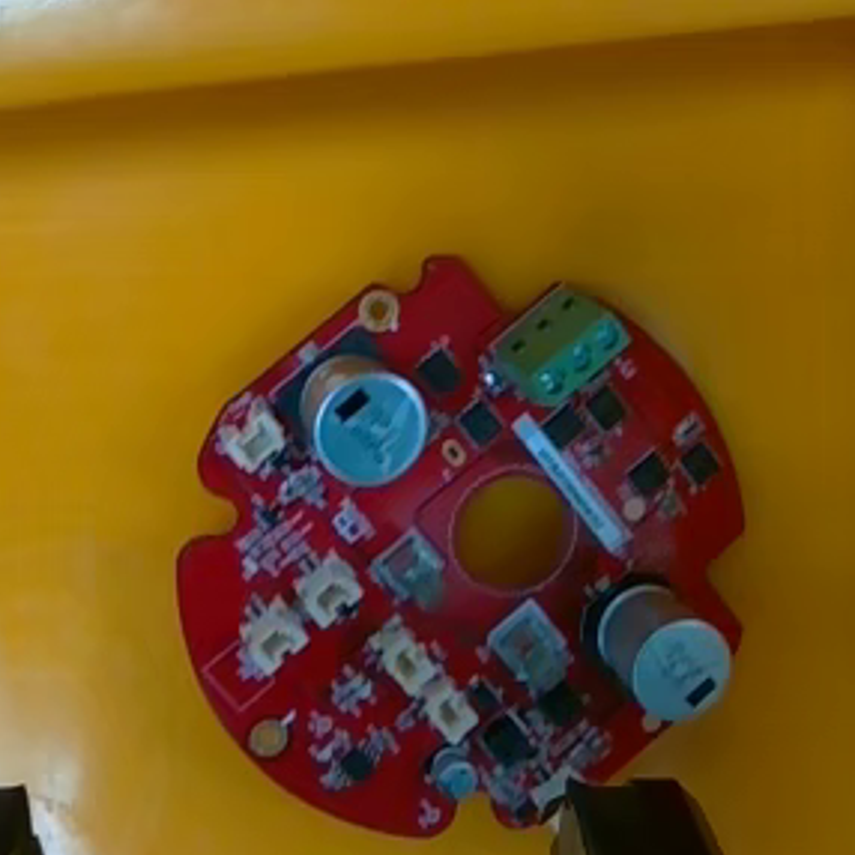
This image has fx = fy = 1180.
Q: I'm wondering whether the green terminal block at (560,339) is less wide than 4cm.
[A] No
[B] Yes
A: B
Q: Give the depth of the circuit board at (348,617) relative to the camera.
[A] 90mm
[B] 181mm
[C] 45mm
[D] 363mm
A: B
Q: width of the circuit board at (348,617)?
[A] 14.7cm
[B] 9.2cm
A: B
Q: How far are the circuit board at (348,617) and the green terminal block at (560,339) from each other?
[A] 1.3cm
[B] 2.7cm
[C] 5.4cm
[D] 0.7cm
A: C
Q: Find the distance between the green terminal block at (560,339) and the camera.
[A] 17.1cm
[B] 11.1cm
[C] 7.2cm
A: A
